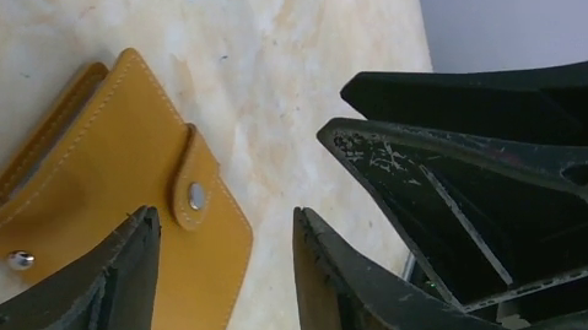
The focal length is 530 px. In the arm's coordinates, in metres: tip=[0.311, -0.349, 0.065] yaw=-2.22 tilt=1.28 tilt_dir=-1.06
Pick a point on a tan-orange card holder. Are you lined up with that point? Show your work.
Tan-orange card holder: pixel (113, 157)
Where the gripper would land if lowered straight down: (99, 225)
Error right in the picture: about -0.014 m, ignoring height (the point only appears right of the landing spot because of the viewpoint)
Error up in the picture: about 0.018 m
Picture right, in the arm's axes = (cos(yaw), sin(yaw)) = (cos(-2.22), sin(-2.22)) = (-0.605, -0.797)
Picture up, in the arm's axes = (-sin(yaw), cos(yaw)) = (0.797, -0.605)
Move = error right * picture right + error up * picture up = -0.014 * (-0.605, -0.797) + 0.018 * (0.797, -0.605) = (0.023, 0.000) m
New position = tip + move = (0.311, -0.349) + (0.023, 0.000) = (0.334, -0.349) m
Length of the move = sqrt(0.023^2 + 0.000^2) = 0.023 m
Lined up (within 0.02 m)? 0.023 >= 0.02, so no
